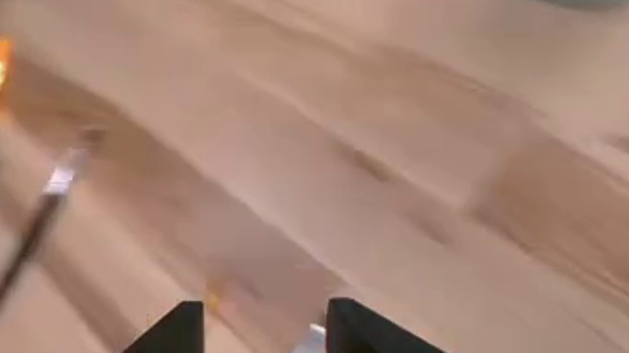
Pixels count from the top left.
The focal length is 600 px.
Work out how far the spot at (64, 21) is from the camera's viewpoint. Measure in mm. Number only. -> 331
Looking at this photo, is the spot at (568, 274) farther from the camera than the spot at (54, 175)? -> no
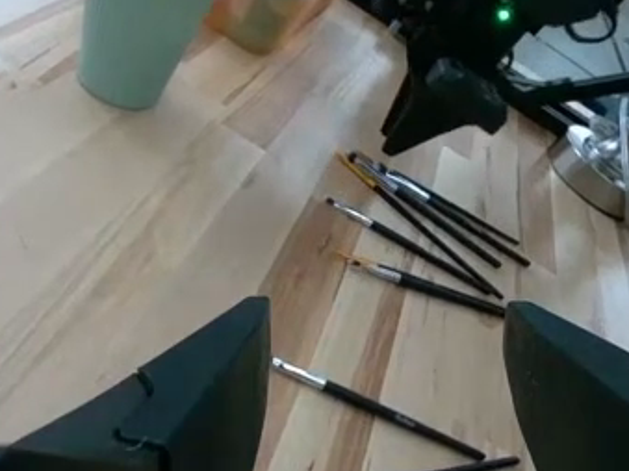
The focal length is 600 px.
Work out how far the spot at (234, 399) is from the camera's viewpoint. Measure in mm. Number only. -> 82
Looking at this photo, is the spot at (533, 156) farther from the camera than the spot at (590, 269)? -> yes
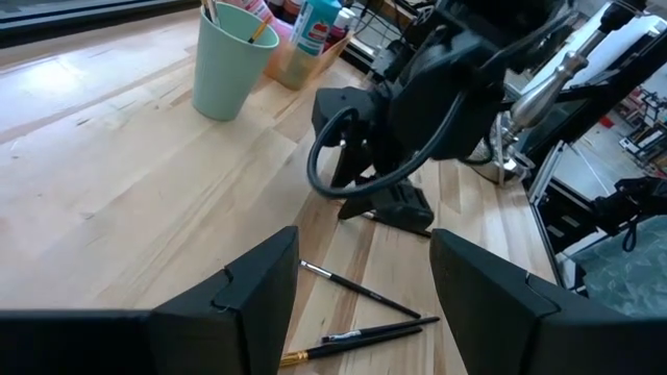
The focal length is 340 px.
Work out how far the spot at (11, 216) is from the camera's viewpoint. Measure in mm. Number only. -> 226
Looking at this photo, is the spot at (141, 295) farther from the camera than the spot at (291, 49)? -> no
